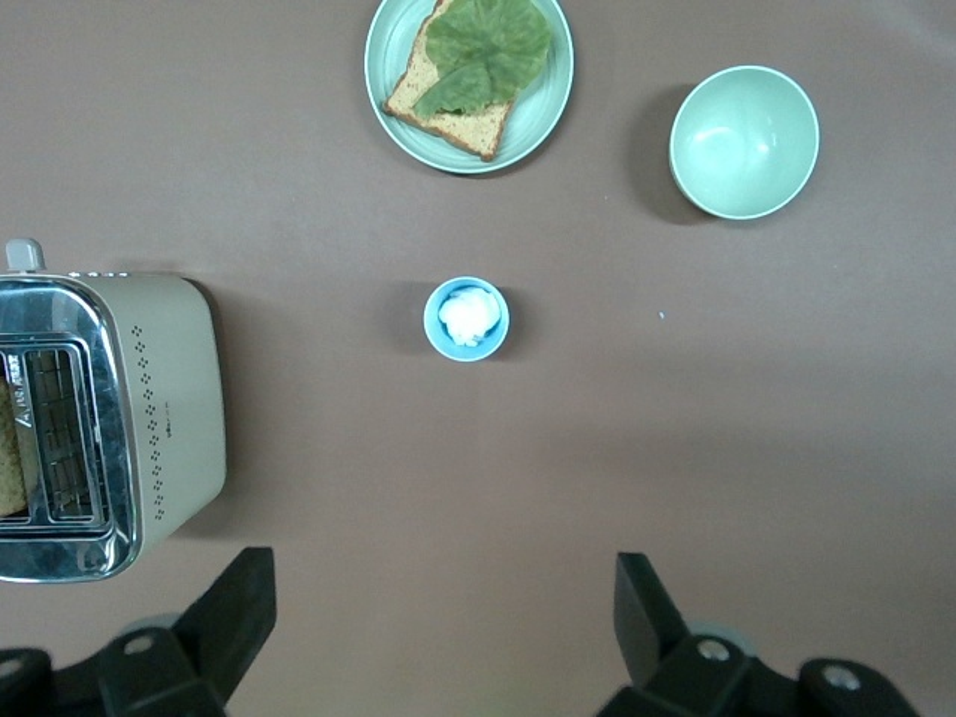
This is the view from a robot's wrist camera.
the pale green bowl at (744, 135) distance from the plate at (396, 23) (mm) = 354
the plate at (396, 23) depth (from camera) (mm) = 553
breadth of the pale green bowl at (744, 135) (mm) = 131
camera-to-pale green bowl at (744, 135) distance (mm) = 559
